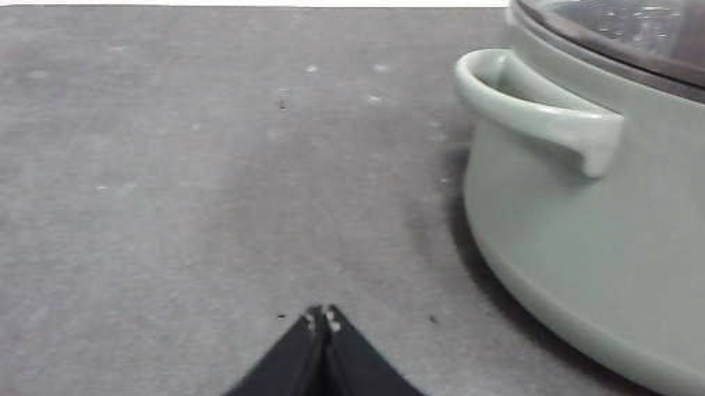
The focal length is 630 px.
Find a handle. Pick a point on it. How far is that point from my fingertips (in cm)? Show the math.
Where the fingertips would meet: pixel (321, 326), depth ≈ 13.3 cm
Handle: pixel (577, 124), depth ≈ 21.8 cm
Forward = object depth - fingertip depth = 21.8 - 13.3 = 8.5 cm
Right of the fingertips ≈ 8.8 cm
Down from the fingertips ≈ -5.2 cm
Distance = √(forward² + right² + down²) = √(8.5² + 8.8² + (-5.2)²) = 13.3 cm
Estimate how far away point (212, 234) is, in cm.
36.4
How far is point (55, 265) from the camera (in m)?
0.336
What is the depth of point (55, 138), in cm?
46.0
